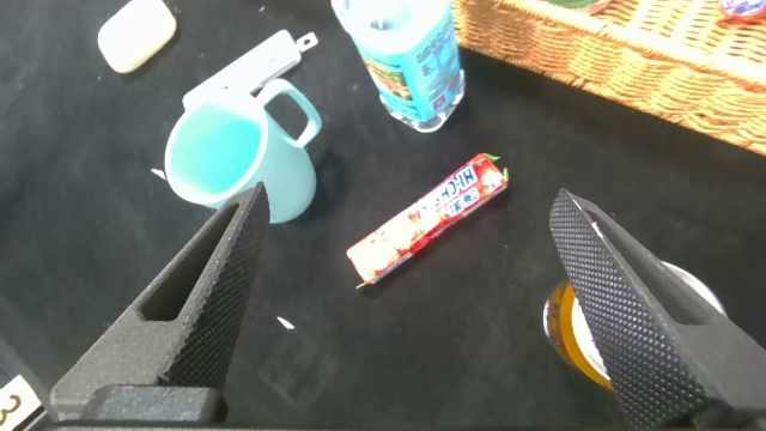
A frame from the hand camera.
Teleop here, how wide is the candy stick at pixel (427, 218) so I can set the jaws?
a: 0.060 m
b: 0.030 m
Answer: b
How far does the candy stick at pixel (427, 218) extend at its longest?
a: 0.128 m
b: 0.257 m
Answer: a
